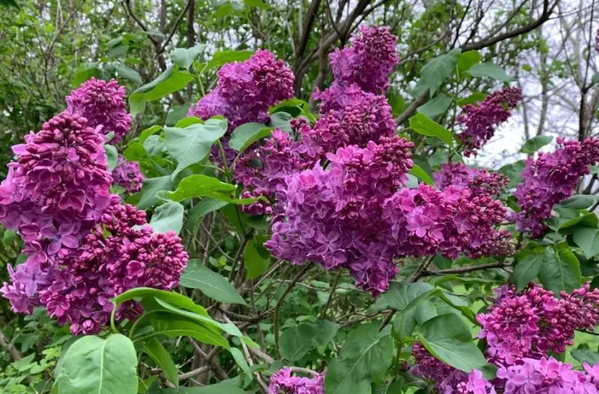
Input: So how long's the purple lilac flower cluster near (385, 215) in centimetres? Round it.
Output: 18 cm
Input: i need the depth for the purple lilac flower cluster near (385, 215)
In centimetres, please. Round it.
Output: 62 cm
